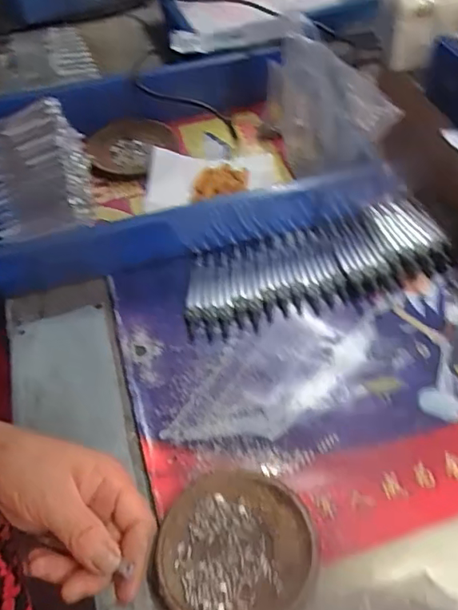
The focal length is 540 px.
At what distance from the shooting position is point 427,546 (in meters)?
0.398

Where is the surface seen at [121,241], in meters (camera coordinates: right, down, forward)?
(-0.107, -0.063, 0.534)

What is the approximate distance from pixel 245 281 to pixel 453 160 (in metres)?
0.263

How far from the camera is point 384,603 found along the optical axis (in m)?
0.321

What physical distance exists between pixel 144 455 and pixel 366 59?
584 millimetres

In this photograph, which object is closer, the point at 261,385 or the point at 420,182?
the point at 261,385

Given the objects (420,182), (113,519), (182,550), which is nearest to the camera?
(113,519)

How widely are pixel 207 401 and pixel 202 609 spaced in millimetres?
167

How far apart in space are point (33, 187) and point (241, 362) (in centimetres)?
30.5

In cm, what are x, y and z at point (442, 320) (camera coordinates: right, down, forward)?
(20.5, 1.5, 51.3)

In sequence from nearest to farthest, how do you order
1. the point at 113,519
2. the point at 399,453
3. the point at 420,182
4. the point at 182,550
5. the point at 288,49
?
1. the point at 113,519
2. the point at 182,550
3. the point at 399,453
4. the point at 288,49
5. the point at 420,182

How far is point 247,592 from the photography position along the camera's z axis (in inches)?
14.71

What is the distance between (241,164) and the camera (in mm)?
652

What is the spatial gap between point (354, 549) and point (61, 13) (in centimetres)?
86.5

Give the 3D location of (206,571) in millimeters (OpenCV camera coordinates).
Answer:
(-16, 191, 385)

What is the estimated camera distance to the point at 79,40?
2.840ft

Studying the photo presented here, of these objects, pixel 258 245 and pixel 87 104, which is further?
pixel 87 104

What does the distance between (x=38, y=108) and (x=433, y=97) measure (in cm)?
44.8

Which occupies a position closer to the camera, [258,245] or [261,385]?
[261,385]

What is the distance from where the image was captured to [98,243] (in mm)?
535

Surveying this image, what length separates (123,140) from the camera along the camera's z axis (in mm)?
684

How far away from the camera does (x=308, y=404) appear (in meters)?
0.469

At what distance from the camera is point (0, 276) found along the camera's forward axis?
523 millimetres
